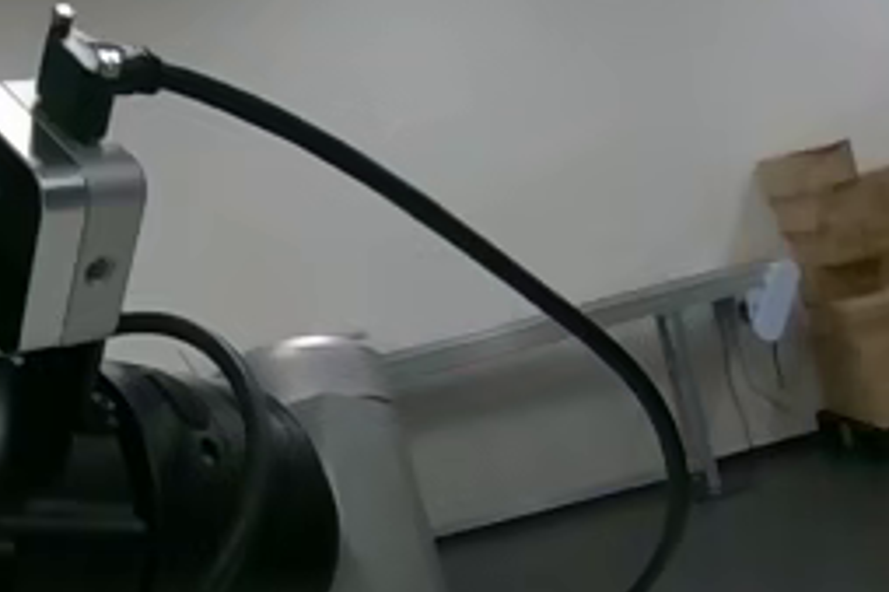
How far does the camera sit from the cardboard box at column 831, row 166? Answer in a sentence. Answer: The camera is 509.7 centimeters from the cardboard box at column 831, row 166.
